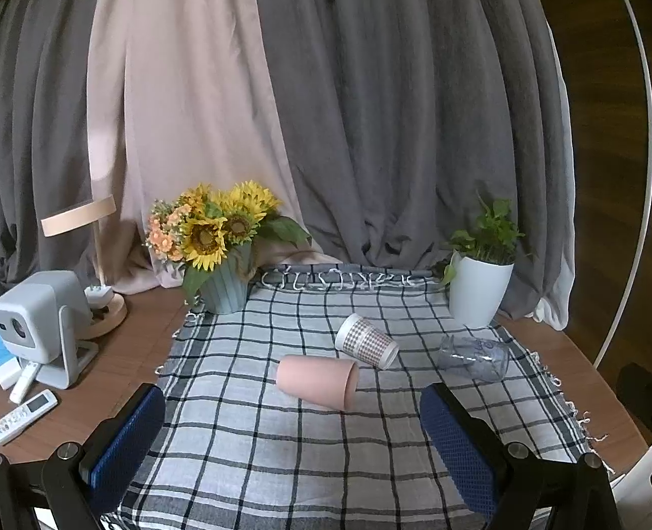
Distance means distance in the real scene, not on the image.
distance from the spot at 465,62 to the spot at 144,115 is roughly 72.6 cm
The spot at 144,115 sits 56.4 cm from the camera.
Of the spot at 131,115 and the spot at 232,425, the more remote from the camera is the spot at 131,115.
Measured from the camera, the spot at 403,217 is 68.8 cm away.
Seen from the camera, the spot at 465,62 lies at a depth of 53.0 cm.
